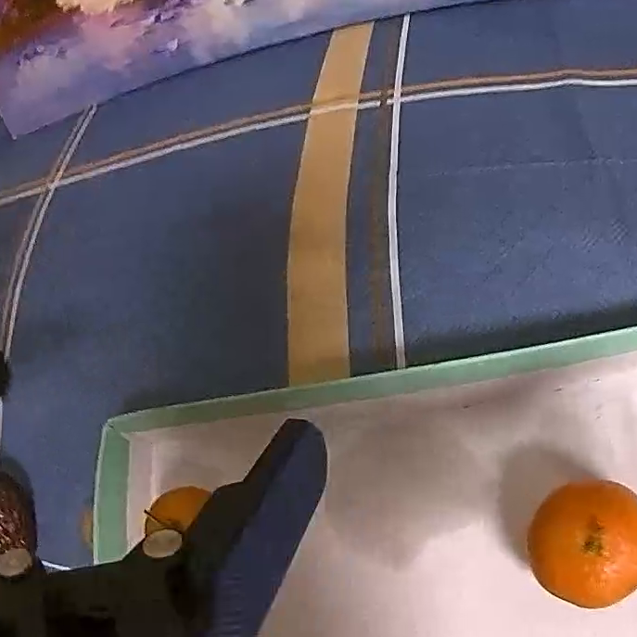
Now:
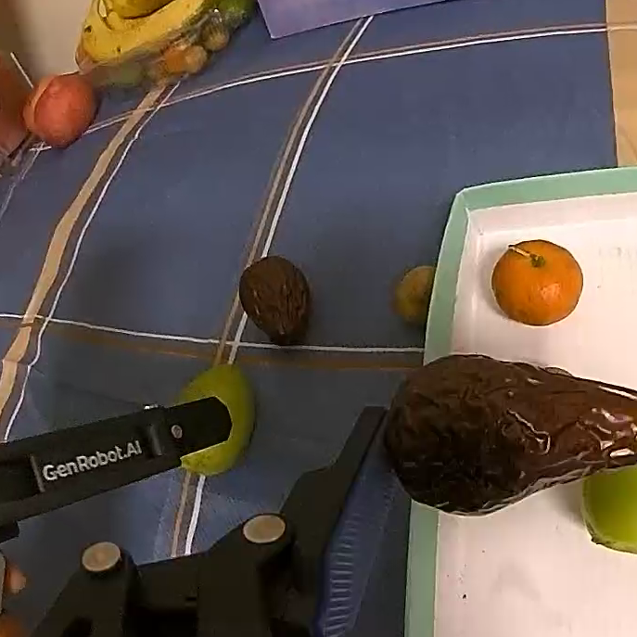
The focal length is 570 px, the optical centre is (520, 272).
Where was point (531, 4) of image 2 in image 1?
[242, 79]
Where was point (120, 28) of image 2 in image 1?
out of view
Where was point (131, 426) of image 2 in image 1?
moved
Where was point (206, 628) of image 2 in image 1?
on the gripper
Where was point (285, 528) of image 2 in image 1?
on the gripper
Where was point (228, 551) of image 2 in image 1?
on the gripper
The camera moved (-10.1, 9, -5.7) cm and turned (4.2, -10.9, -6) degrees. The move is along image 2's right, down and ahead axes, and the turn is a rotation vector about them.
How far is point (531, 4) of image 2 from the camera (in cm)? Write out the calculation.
Same point in image 1: (242, 79)
Lens distortion: too large to triangulate
Depth by eye ≈ 38.3 cm
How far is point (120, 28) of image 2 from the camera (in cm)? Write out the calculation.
Same point in image 1: out of view, so can't triangulate
Depth by eye ≈ 42.6 cm
